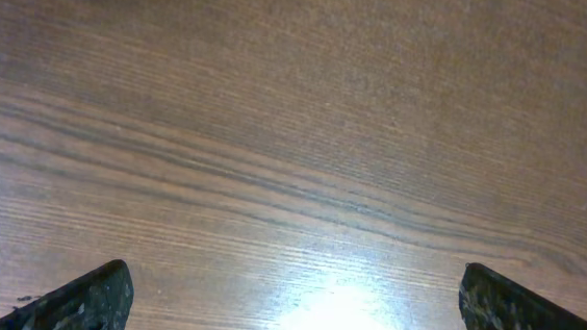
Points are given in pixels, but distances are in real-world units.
Measured point to point, the point at (377, 201) and the point at (377, 327) are 8.9 centimetres apart.
The camera is separated from the point at (436, 22) by 20.6 centimetres.
Going straight from the point at (75, 256) to the point at (266, 182) covers 10.9 centimetres.
Measured from the camera, the point at (377, 327) is 23.1 centimetres away.
From the look of it, the point at (75, 256) is 18.0 centimetres from the camera.
Of the point at (226, 59) and the point at (377, 201), the one farther from the camera is the point at (377, 201).
